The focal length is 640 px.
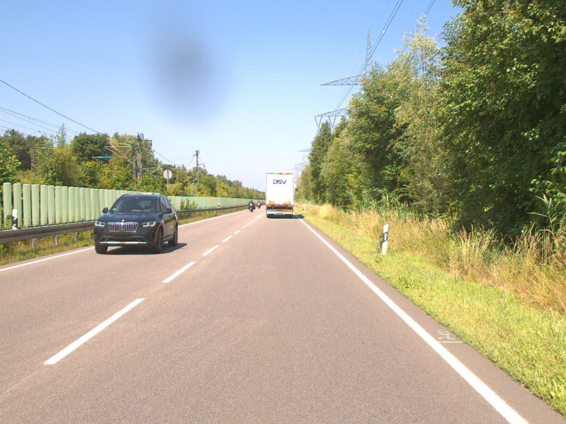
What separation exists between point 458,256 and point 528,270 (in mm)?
3346

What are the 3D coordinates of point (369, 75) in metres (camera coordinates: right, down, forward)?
(4.77, -7.18, 34.84)

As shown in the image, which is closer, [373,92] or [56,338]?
[56,338]

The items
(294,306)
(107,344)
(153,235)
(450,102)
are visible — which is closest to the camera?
(107,344)

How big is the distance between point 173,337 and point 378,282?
5832 mm

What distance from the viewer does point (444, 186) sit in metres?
28.4

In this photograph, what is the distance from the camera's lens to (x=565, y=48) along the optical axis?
43.3 ft

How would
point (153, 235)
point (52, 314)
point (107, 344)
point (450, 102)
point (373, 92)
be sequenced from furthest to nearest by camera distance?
point (373, 92) → point (153, 235) → point (450, 102) → point (52, 314) → point (107, 344)

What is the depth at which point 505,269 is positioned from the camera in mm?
12227

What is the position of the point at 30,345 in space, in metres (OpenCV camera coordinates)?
(-2.65, 1.34, 6.80)

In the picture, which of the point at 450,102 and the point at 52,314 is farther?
the point at 450,102

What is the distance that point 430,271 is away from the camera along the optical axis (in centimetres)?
1314

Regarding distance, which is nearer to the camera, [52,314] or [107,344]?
[107,344]

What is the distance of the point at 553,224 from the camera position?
14892 mm

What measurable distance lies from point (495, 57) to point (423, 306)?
8898mm

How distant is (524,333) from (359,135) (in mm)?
29340

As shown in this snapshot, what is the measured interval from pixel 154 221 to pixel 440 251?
844 cm

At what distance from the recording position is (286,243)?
910 inches

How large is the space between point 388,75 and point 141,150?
48.3m

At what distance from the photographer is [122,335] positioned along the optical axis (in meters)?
7.30

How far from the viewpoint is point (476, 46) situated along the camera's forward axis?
14.2 metres

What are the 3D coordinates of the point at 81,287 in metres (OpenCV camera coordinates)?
(-3.50, 1.26, 11.18)

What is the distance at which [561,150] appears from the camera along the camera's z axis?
12.9 meters
